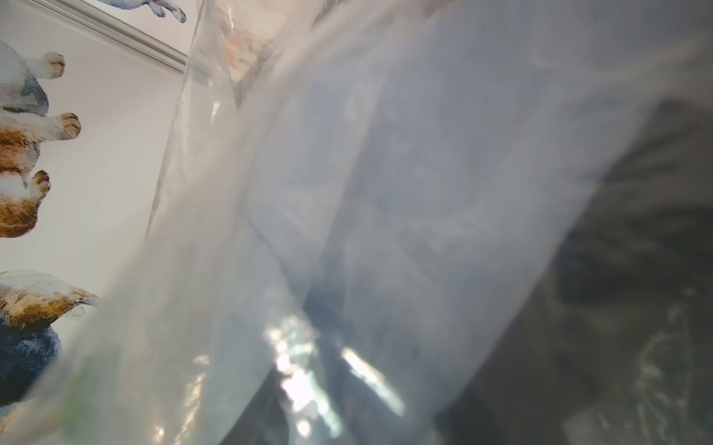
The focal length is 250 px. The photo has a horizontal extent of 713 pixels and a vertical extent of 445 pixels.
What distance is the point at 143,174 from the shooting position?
544 millimetres

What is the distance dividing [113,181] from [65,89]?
0.552 ft

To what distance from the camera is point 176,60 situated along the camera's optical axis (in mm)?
568

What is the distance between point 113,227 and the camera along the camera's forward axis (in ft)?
1.674

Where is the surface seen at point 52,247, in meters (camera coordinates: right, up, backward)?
(-0.537, -0.036, -0.455)

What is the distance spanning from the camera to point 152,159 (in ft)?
1.816

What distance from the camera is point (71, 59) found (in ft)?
1.542

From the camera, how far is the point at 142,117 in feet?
1.774

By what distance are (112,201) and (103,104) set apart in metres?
0.183

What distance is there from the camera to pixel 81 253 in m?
0.479

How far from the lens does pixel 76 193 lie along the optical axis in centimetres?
47.5

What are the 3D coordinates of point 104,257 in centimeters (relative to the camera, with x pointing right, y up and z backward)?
(-48.6, -5.9, -50.1)

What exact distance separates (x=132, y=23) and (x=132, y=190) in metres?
0.311

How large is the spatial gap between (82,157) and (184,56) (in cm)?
29.0

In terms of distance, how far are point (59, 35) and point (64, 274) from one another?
0.413m

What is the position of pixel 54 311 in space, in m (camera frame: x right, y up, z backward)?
(-0.536, -0.146, -0.457)

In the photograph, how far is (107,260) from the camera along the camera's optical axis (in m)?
0.504

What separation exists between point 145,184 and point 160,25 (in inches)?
11.90
